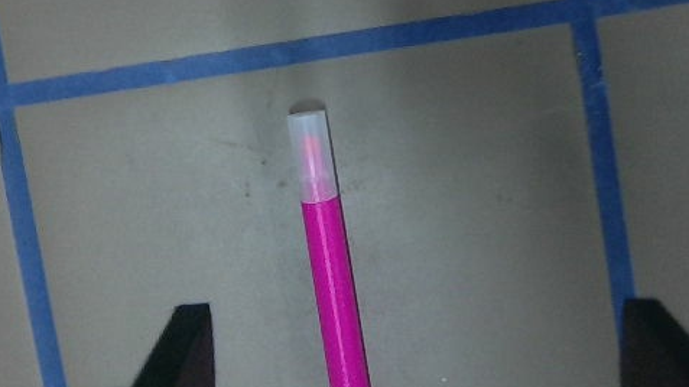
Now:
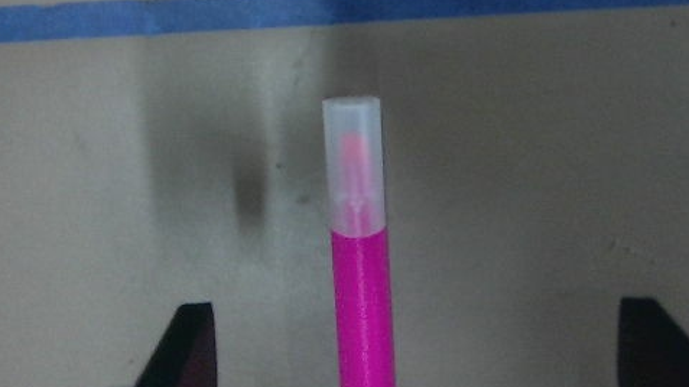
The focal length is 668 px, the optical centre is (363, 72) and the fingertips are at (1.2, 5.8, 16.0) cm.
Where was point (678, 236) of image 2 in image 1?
[544, 186]
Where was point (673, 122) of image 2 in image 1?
[528, 107]
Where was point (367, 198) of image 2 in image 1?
[321, 176]
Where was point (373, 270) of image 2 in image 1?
[331, 224]
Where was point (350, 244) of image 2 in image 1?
[312, 208]
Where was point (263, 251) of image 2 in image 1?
[258, 222]
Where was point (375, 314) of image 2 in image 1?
[335, 253]
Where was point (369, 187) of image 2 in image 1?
[322, 169]
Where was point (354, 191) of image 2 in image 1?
[312, 173]
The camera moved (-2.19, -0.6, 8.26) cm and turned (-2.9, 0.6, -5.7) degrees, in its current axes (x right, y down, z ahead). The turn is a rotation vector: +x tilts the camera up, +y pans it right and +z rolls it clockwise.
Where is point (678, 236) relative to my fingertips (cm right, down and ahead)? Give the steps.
In image 1: (544, 186)
Lens distortion: small
Corrected for the turn = (544, 186) rotated by (2.9, -0.6, 5.7) degrees = (525, 168)
Parallax in x = 525 − 678 = -153 px
Pixels from centre = 525 − 363 = 162 px
Depth = (focal length × move right − pixels from centre × move ahead) ÷ parallax = (668 × (-2.19) − 162 × 8.26) ÷ (-153) = (-1462.92 − 1338.12) ÷ (-153) = -2801.04 ÷ (-153) = 18.3 cm
Right of the camera = (x − centre x) × depth ÷ focal length = (678 − 363) × 18.3 ÷ 668 = 8.6 cm
Down from the camera = (y − centre y) × depth ÷ focal length = (236 − 72) × 18.3 ÷ 668 = 4.5 cm
From the fingertips = (right, down, depth) − fingertips = (8.6, 4.5, 18.3) − (1.2, 5.8, 16.0) = (7.4, -1.3, 2.3) cm
Between the fingers? no
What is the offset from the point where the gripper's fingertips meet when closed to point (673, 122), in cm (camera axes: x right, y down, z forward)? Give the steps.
In image 1: (528, 107)
Lens distortion: small
Corrected for the turn = (528, 107) rotated by (2.9, -0.6, 5.7) degrees = (518, 89)
Parallax in x = 518 − 673 = -155 px
Pixels from centre = 518 − 363 = 155 px
Depth = (focal length × move right − pixels from centre × move ahead) ÷ parallax = (668 × (-2.19) − 155 × 8.26) ÷ (-155) = (-1462.92 − 1280.3) ÷ (-155) = -2743.22 ÷ (-155) = 17.7 cm
Right of the camera = (x − centre x) × depth ÷ focal length = (673 − 363) × 17.7 ÷ 668 = 8.2 cm
Down from the camera = (y − centre y) × depth ÷ focal length = (122 − 72) × 17.7 ÷ 668 = 1.3 cm
From the fingertips = (right, down, depth) − fingertips = (8.2, 1.3, 17.7) − (1.2, 5.8, 16.0) = (7.0, -4.5, 1.7) cm
Between the fingers? no
